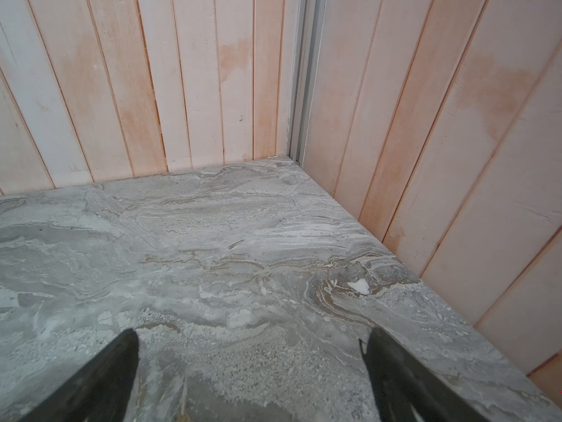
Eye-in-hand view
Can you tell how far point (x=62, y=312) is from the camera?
20 centimeters

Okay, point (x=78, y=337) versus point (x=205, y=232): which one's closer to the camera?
point (x=78, y=337)

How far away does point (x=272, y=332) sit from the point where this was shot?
21 centimeters

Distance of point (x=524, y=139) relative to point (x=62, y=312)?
45 centimeters

